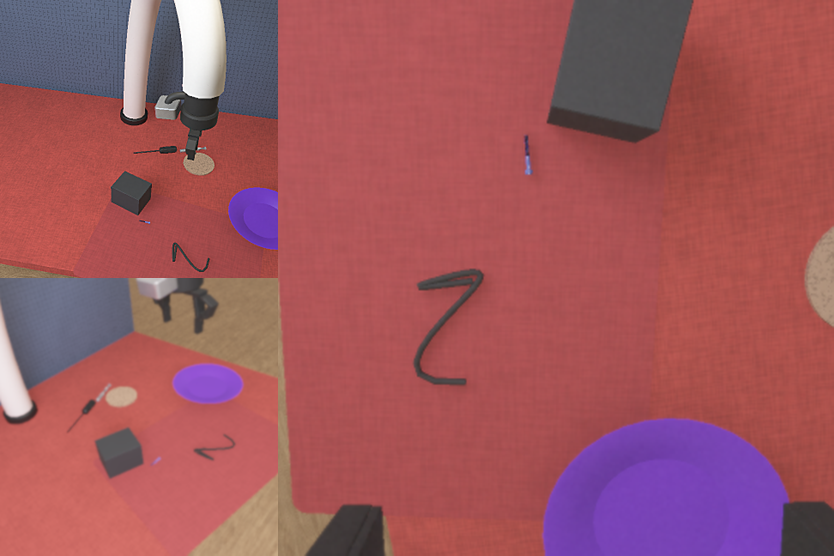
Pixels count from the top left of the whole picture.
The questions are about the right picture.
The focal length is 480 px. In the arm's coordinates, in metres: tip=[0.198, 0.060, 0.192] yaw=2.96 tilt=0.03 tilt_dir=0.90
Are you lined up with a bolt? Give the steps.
Bolt: at (527, 156)
Going straight down, the gripper lands at: (536, 275)
Offset right in the image: about -0.006 m
Offset up in the image: about 0.085 m
Image right, in the arm's axes = (cos(yaw), sin(yaw)) = (cos(2.96), sin(2.96)) = (-0.984, 0.181)
Image up, in the arm's axes = (-sin(yaw), cos(yaw)) = (-0.181, -0.984)
Move = offset right * image right + offset up * image up = -0.006 * (-0.984, 0.181) + 0.085 * (-0.181, -0.984) = (-0.009, -0.085) m
Target = tip + move = (0.198, 0.060) + (-0.009, -0.085) = (0.189, -0.025) m
Distance to move = sqrt((-0.009)^2 + (-0.085)^2) = 0.085 m
Lined up (within 0.02 m)? 0.085 >= 0.02, so no
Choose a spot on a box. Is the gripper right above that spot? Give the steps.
Box: at (618, 67)
Going straight down, the gripper lands at: (536, 275)
Offset right in the image: about 0.046 m
Offset up in the image: about 0.130 m
Image right, in the arm's axes = (cos(yaw), sin(yaw)) = (cos(2.96), sin(2.96)) = (-0.984, 0.181)
Image up, in the arm's axes = (-sin(yaw), cos(yaw)) = (-0.181, -0.984)
Move = offset right * image right + offset up * image up = 0.046 * (-0.984, 0.181) + 0.130 * (-0.181, -0.984) = (-0.069, -0.120) m
Target = tip + move = (0.198, 0.060) + (-0.069, -0.120) = (0.129, -0.060) m
Distance to move = sqrt((-0.069)^2 + (-0.120)^2) = 0.138 m
Lined up (within 0.02 m)? 0.138 >= 0.02, so no
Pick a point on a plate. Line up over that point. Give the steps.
Plate: at (666, 496)
Going straight down, the gripper lands at: (536, 275)
Offset right in the image: about 0.099 m
Offset up in the image: about -0.176 m
Image right, in the arm's axes = (cos(yaw), sin(yaw)) = (cos(2.96), sin(2.96)) = (-0.984, 0.181)
Image up, in the arm's axes = (-sin(yaw), cos(yaw)) = (-0.181, -0.984)
Move = offset right * image right + offset up * image up = 0.099 * (-0.984, 0.181) + (-0.176) * (-0.181, -0.984) = (-0.066, 0.191) m
Target = tip + move = (0.198, 0.060) + (-0.066, 0.191) = (0.132, 0.251) m
Distance to move = sqrt((-0.066)^2 + 0.191^2) = 0.202 m
Lined up before the move (within 0.02 m)? 0.202 >= 0.02, so no
